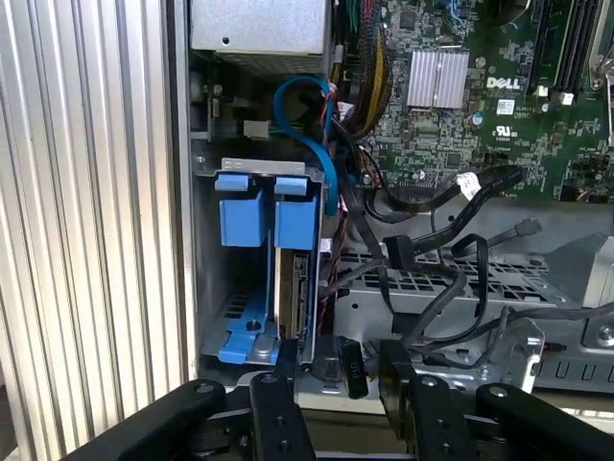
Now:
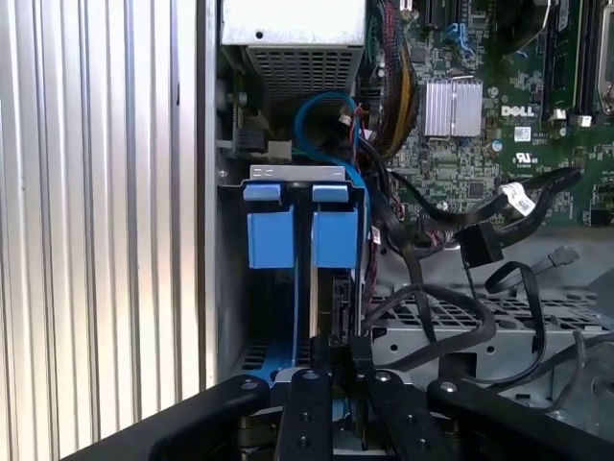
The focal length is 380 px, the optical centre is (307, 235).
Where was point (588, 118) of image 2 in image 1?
[570, 96]
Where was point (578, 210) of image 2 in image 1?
[549, 185]
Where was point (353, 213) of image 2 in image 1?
[311, 203]
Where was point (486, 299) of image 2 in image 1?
[453, 261]
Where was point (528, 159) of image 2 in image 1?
[507, 133]
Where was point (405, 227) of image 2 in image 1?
[383, 192]
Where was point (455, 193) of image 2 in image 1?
[432, 163]
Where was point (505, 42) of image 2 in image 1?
[492, 16]
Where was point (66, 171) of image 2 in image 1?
[69, 124]
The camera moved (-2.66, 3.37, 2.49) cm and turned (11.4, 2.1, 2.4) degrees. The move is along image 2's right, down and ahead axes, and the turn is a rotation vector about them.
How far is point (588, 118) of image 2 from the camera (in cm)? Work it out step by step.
In image 1: (570, 96)
Lens distortion: small
With the camera's turn undone = (570, 96) rotated by (-11.4, -2.1, -2.4) degrees = (533, 169)
Shift in x = 533 - 588 = -55 px
Pixels from centre = 533 - 307 = 226 px
Depth = (focal length * move right - pixels from centre * move ahead) / shift = (380 * (-2.66) - 226 * 2.49) / (-55) = (-1010.8 - 562.74) / (-55) = -1573.54 / (-55) = 28.6 cm
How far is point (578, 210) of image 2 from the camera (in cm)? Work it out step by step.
In image 1: (549, 185)
Lens distortion: small
With the camera's turn undone = (549, 185) rotated by (-11.4, -2.1, -2.4) degrees = (527, 252)
Shift in x = 527 - 578 = -51 px
Pixels from centre = 527 - 307 = 220 px
Depth = (focal length * move right - pixels from centre * move ahead) / shift = (380 * (-2.66) - 220 * 2.49) / (-51) = (-1010.8 - 547.8) / (-51) = -1558.6 / (-51) = 30.6 cm
